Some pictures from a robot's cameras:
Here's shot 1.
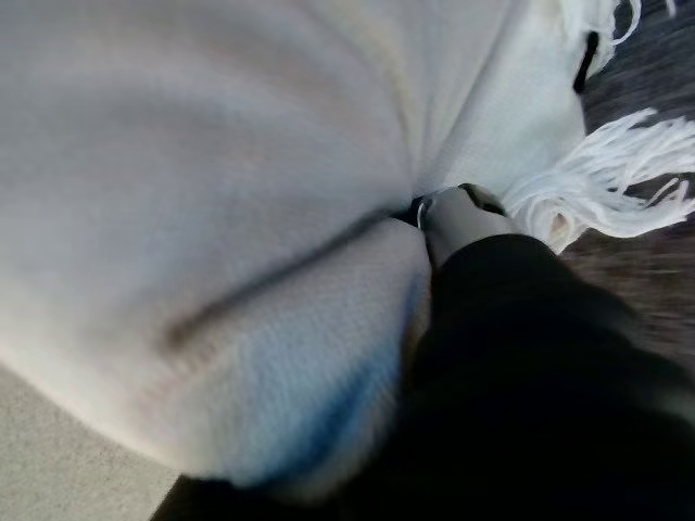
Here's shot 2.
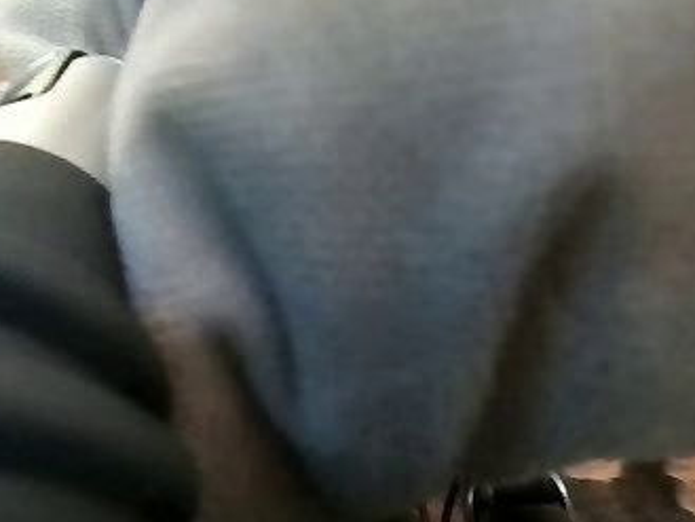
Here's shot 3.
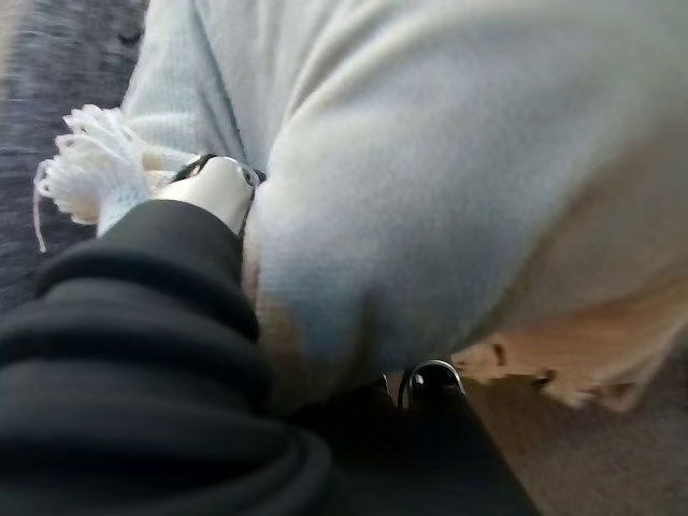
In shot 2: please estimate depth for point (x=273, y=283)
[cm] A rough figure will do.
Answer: around 7 cm
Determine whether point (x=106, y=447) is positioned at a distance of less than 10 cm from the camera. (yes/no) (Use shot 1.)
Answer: no
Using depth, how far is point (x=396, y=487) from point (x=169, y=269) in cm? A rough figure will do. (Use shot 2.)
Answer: around 4 cm
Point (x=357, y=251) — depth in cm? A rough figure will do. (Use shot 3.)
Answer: around 7 cm
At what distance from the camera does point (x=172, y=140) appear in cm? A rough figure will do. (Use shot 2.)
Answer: around 7 cm
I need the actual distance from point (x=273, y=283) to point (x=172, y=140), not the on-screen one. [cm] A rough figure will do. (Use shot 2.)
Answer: around 2 cm
